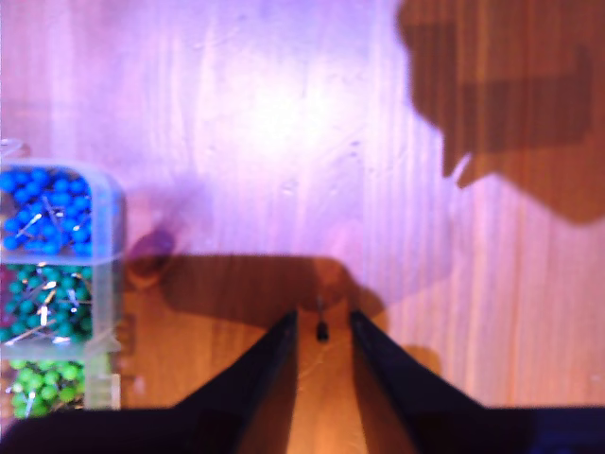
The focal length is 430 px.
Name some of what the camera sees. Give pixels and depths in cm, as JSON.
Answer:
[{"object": "reddish-brown pine bench", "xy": [285, 142], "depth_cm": 12.9}]

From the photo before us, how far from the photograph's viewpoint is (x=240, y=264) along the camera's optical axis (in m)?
0.131

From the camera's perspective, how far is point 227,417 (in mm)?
70

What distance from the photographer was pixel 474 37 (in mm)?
131

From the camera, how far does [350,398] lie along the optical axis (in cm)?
13.6

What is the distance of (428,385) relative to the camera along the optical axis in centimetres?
8.7

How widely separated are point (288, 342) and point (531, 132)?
0.323 feet

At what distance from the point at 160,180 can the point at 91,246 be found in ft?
0.087

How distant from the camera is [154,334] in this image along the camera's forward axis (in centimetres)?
13.1

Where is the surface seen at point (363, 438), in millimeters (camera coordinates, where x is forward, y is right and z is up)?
(138, 17, -66)

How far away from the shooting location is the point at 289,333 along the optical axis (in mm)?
115

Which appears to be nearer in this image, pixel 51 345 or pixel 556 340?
pixel 51 345

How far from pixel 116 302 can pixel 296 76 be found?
0.284ft

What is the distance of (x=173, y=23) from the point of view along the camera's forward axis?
0.125 metres

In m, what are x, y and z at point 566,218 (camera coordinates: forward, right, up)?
(0.137, 0.082, 0.004)
